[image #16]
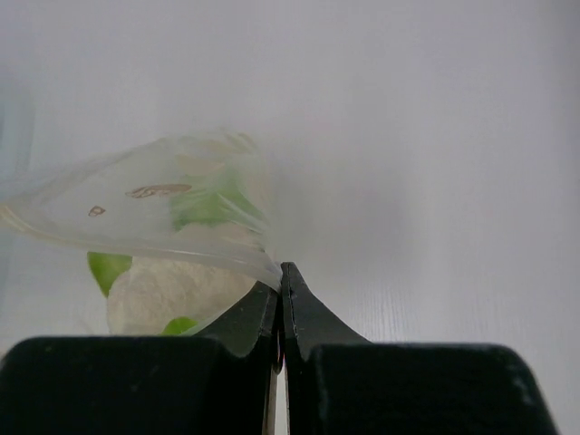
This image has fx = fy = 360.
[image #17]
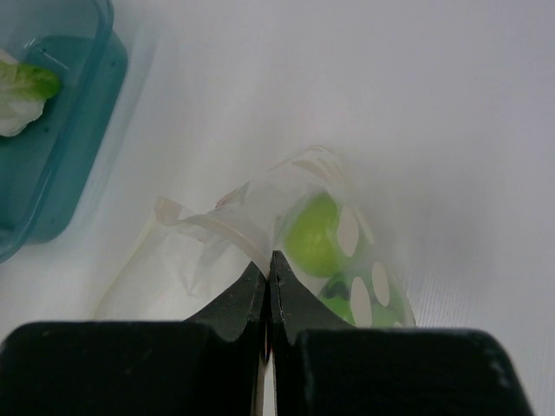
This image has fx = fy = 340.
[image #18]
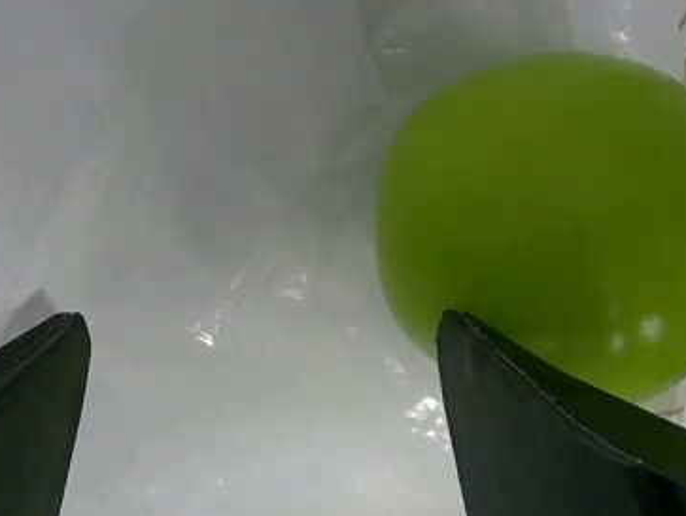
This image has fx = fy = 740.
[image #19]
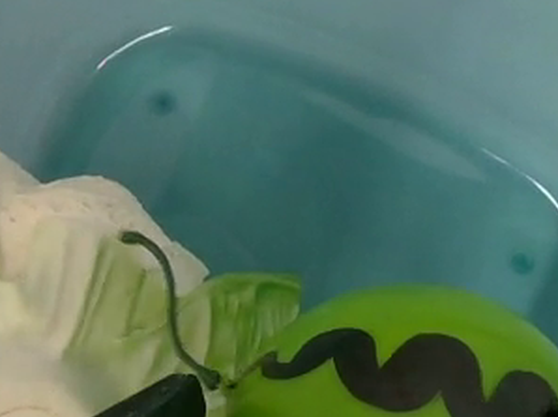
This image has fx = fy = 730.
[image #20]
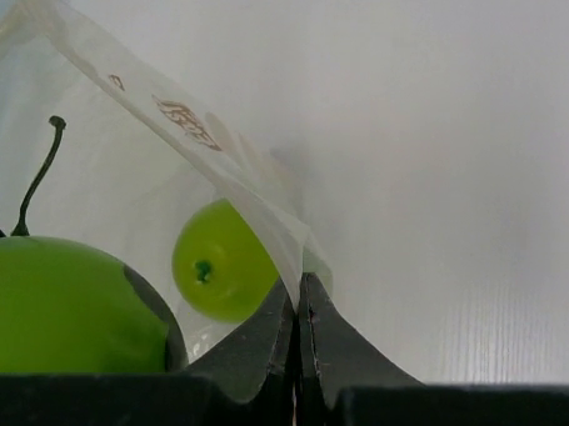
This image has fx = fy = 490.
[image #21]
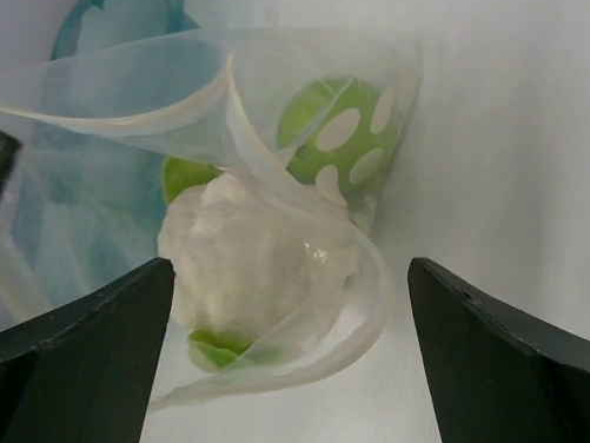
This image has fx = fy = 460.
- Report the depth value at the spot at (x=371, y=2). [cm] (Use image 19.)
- 23.1cm
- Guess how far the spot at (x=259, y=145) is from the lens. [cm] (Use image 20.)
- 37.2cm
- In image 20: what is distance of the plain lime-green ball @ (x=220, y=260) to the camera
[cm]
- 28.7cm
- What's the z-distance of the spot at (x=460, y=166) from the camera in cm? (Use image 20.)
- 34.0cm
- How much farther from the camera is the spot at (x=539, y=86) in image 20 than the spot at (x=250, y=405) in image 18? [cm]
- 11.6cm
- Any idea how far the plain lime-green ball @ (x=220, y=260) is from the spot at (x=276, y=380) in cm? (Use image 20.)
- 21.6cm
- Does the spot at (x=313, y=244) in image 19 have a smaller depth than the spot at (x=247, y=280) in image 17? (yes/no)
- No
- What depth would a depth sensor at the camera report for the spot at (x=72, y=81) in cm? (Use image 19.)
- 24.6cm
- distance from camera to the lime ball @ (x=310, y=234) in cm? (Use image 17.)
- 35.9cm
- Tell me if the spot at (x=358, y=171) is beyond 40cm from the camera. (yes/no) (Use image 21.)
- No
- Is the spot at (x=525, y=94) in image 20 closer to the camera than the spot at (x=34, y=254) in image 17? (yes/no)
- Yes
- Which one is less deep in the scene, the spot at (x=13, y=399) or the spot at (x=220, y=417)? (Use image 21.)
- The spot at (x=13, y=399)
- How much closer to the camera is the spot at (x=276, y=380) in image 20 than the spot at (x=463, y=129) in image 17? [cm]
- 29.7cm
